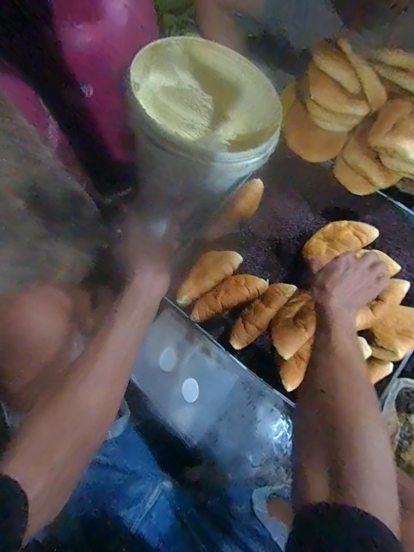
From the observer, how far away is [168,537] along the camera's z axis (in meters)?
0.32

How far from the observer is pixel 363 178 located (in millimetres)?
506

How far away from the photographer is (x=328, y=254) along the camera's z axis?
45.5cm

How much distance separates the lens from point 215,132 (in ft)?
1.73

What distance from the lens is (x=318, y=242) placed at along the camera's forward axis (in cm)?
47.3

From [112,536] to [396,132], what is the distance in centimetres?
74.0

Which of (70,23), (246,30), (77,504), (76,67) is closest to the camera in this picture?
(77,504)

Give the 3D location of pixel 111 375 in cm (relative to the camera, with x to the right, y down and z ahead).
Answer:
(-11.3, 11.7, 29.3)

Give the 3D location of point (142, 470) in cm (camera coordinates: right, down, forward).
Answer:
(-10.0, 29.9, 38.3)

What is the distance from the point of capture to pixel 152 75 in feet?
1.64

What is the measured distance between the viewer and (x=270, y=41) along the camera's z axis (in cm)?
66.2

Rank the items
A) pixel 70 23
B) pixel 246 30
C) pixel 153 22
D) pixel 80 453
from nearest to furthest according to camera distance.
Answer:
pixel 80 453 → pixel 70 23 → pixel 153 22 → pixel 246 30

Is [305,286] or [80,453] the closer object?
[80,453]

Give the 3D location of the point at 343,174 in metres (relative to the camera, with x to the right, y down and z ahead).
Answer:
(0.283, -0.211, 0.517)

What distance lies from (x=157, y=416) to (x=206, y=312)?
0.21 m

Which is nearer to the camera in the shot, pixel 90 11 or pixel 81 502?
pixel 81 502

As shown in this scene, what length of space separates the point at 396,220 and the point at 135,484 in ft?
2.22

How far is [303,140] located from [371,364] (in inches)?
17.70

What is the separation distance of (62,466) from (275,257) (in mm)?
456

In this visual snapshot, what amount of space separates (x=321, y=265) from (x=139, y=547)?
0.48m

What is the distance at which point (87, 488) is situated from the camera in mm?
324

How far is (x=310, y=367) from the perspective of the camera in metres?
0.30
